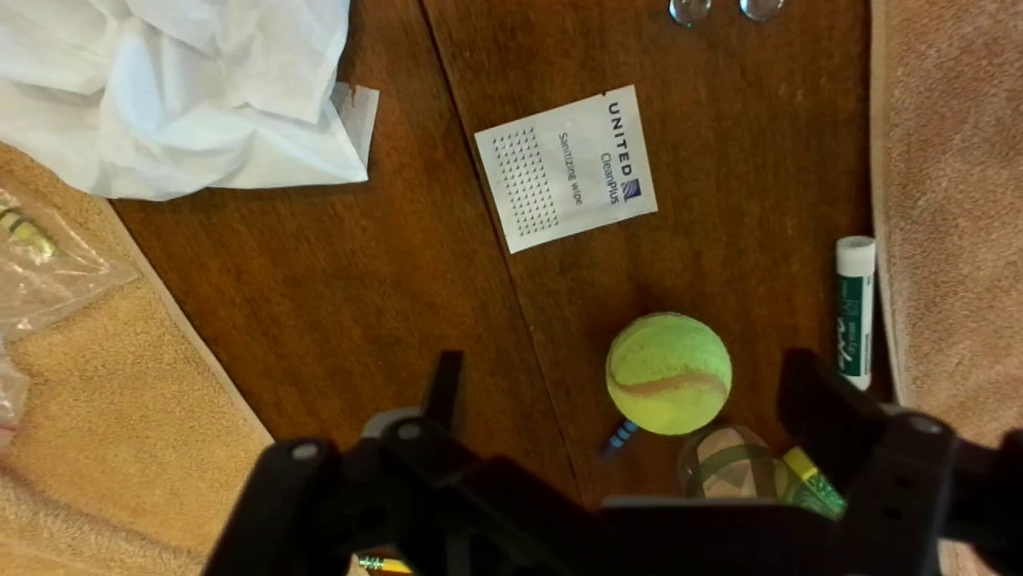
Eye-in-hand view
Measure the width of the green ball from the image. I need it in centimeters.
6.1 centimetres
